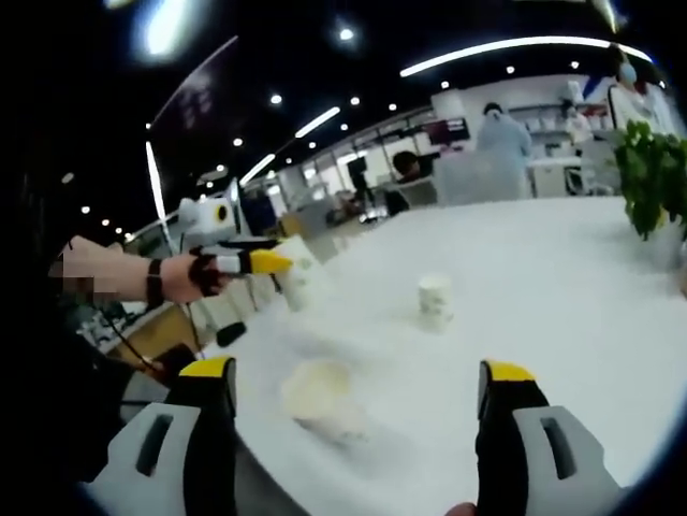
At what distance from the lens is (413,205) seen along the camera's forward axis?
2185mm

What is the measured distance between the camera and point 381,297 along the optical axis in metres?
0.506

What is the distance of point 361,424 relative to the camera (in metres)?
0.191

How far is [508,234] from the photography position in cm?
56.6

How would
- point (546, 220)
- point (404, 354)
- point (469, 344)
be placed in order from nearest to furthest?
point (469, 344) < point (404, 354) < point (546, 220)

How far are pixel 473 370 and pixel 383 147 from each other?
5.813 m

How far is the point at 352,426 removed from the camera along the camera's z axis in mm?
179

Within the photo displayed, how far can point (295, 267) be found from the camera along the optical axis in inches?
10.27

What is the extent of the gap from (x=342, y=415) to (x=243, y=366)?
13.41 inches

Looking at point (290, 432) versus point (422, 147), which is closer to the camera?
point (290, 432)

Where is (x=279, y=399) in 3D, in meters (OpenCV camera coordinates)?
(-0.121, 0.219, 0.300)

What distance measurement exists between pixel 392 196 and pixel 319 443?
4.538 meters

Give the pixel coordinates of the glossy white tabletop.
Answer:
(558, 291)

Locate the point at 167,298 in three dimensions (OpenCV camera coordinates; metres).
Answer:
(-0.291, 0.057, 0.261)

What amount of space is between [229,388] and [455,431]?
0.752 feet

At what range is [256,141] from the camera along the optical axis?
162.53 inches

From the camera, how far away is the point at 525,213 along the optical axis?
0.673m

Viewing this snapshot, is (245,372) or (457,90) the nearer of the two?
(245,372)
